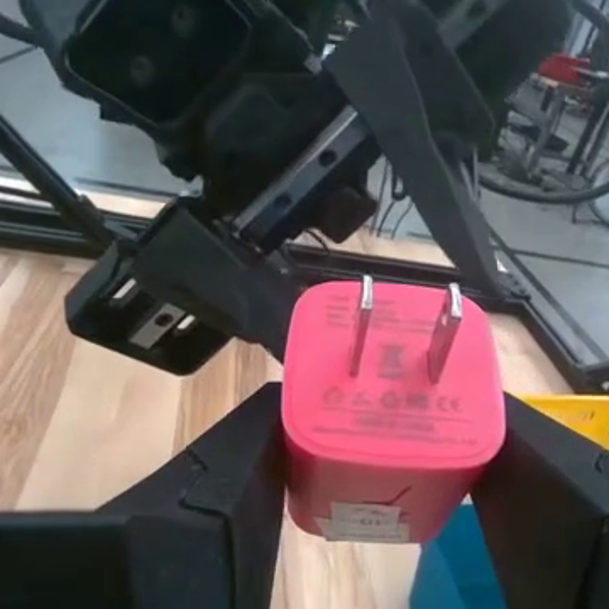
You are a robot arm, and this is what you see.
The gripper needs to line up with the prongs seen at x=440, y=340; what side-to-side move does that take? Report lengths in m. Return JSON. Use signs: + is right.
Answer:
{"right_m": 0.008}
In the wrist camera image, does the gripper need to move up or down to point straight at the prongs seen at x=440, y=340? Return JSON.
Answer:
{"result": "up"}
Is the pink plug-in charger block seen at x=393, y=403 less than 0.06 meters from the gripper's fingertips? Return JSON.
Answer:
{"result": true}
